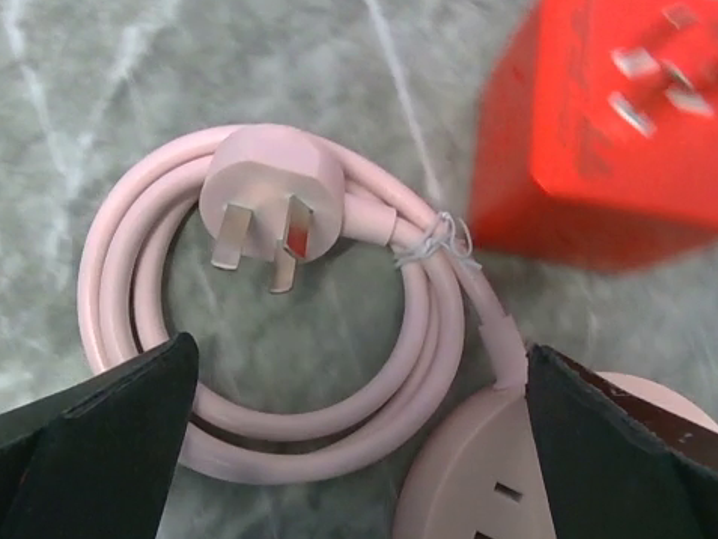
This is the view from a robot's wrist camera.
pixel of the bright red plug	(628, 116)
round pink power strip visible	Yes.
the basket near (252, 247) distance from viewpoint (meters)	No basket in this image.
